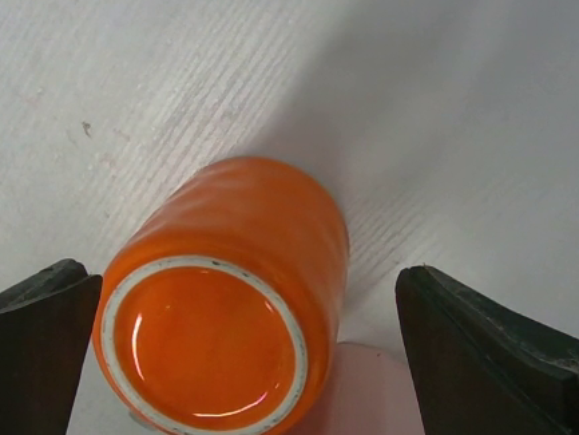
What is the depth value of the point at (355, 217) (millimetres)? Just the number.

257

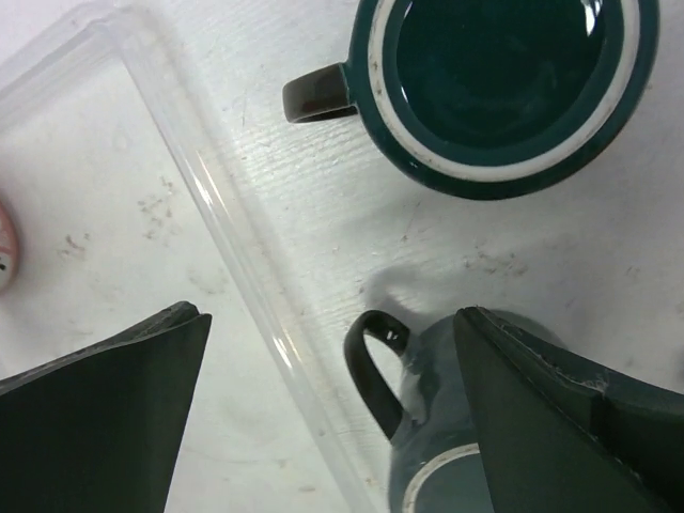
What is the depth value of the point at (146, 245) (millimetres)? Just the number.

266

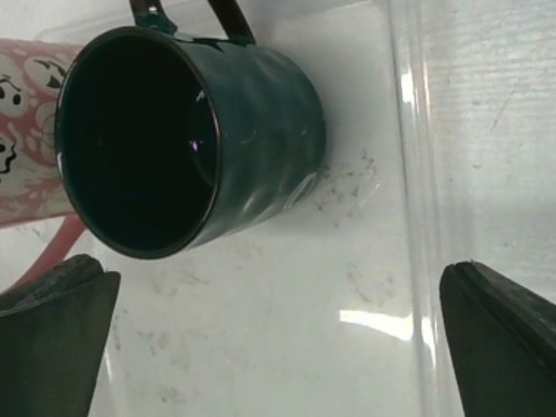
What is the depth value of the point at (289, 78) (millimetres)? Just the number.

272

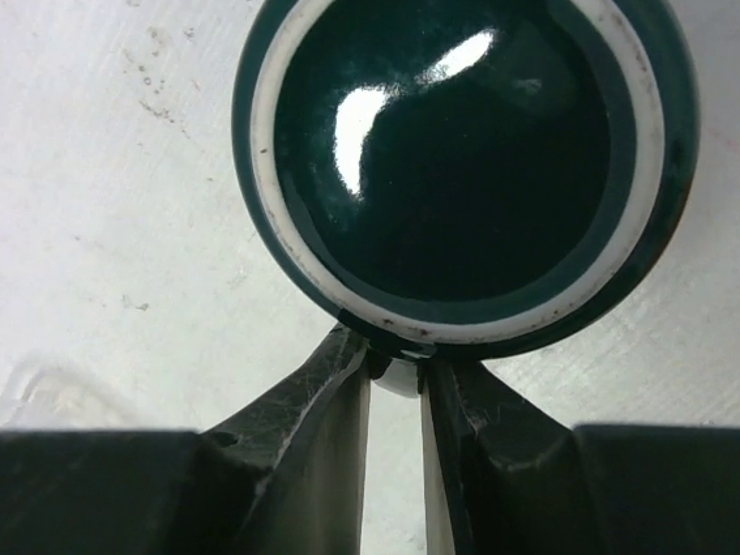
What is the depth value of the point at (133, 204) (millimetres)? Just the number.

216

